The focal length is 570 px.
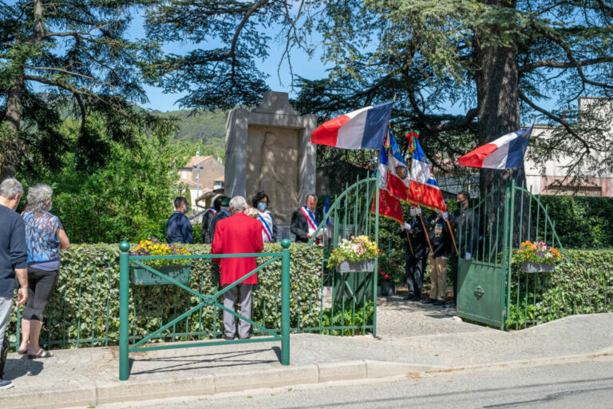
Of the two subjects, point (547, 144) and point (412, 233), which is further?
point (547, 144)

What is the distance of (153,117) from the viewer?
1402cm

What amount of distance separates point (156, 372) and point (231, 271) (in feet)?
5.26

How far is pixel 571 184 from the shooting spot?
16.6 meters

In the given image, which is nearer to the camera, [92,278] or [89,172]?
[92,278]

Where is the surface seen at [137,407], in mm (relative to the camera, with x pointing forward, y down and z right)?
(5168, 1833, -1529)

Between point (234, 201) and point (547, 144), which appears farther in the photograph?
point (547, 144)

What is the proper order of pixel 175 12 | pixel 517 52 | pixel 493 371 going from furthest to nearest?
pixel 175 12
pixel 517 52
pixel 493 371

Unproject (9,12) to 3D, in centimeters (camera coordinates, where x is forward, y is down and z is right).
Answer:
(1285, -432, -668)

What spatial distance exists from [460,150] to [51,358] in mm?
12985

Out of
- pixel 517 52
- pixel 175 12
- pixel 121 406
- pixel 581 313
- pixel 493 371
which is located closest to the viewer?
pixel 121 406

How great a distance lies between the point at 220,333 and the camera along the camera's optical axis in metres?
7.39

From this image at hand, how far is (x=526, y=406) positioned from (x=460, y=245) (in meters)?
4.47

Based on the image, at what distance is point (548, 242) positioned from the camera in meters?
14.0

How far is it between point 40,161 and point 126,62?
137 inches

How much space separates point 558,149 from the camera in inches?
605

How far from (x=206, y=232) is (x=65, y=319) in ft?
11.5

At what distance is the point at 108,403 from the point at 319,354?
2397 millimetres

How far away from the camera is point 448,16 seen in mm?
9586

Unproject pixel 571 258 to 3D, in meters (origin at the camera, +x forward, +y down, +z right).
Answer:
(9.27, 0.87, 4.30)

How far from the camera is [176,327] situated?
7.27 meters

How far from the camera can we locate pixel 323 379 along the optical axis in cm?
605

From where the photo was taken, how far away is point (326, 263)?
8.07 m
